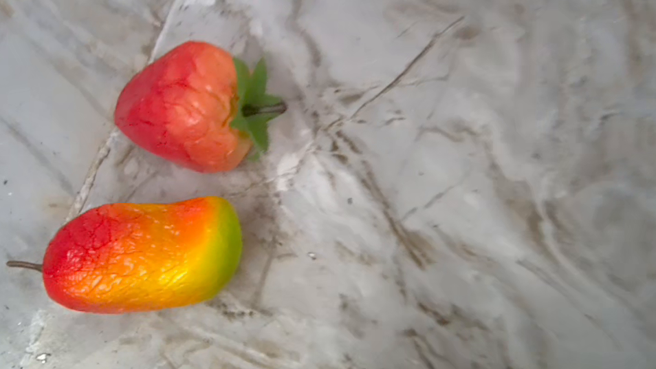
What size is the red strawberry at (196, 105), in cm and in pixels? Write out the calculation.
Actual span ≈ 6.9 cm
Edge pixels: (126, 85), (265, 125)
Span in the image = sqrt((265 - 126)^2 + (125 - 85)^2) = 145 px
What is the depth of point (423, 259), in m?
0.225
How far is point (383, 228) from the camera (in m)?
0.229
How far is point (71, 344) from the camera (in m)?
0.207
